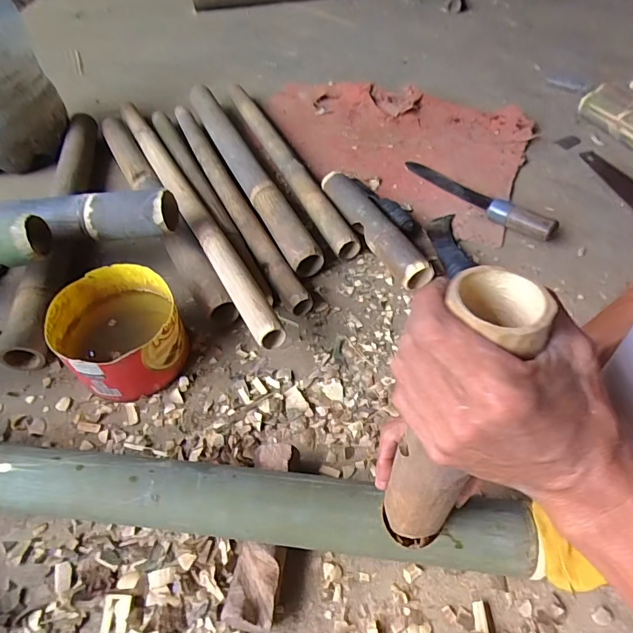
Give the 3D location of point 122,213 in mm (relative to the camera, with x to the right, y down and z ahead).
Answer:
(-268, -143, 604)

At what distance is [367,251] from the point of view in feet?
2.346

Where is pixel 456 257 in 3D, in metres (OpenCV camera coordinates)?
(0.211, -0.089, 0.659)

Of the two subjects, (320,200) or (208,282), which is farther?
(320,200)

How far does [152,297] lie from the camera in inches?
24.45

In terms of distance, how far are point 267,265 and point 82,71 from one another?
1.066 metres

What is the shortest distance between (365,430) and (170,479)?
0.742 ft

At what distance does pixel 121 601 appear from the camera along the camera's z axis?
41.2 cm

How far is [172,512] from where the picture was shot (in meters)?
0.390

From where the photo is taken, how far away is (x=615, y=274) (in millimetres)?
646

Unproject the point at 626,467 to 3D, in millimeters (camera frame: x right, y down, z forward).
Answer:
(136, 66, 192)

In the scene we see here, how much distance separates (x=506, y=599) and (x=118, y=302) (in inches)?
22.57

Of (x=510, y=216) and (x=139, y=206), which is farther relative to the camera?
(x=510, y=216)

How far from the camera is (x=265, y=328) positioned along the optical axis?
51.5 centimetres

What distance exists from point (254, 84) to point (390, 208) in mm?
647

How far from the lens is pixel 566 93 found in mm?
952

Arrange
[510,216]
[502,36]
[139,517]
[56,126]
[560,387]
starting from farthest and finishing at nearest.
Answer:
1. [502,36]
2. [56,126]
3. [510,216]
4. [139,517]
5. [560,387]

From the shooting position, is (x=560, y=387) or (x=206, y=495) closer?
(x=560, y=387)

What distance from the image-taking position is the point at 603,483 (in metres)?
0.192

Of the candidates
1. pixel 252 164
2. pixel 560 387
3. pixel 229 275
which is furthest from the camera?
pixel 252 164

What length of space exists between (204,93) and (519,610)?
1.100 meters

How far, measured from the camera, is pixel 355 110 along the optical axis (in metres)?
0.971

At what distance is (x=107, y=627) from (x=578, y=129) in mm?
1086
